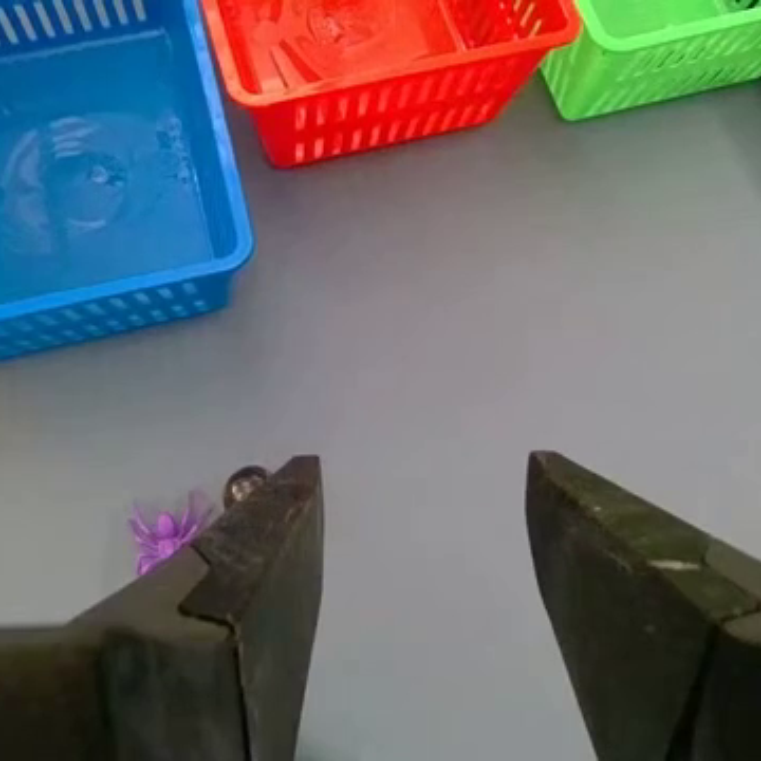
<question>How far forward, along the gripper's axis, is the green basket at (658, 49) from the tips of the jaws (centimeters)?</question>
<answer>Roughly 15.1 centimeters.</answer>
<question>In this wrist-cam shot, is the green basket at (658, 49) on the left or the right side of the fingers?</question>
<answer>Right!</answer>
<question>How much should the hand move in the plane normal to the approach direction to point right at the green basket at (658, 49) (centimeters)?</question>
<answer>8.8 centimeters to the right, then 7.8 centimeters up.</answer>
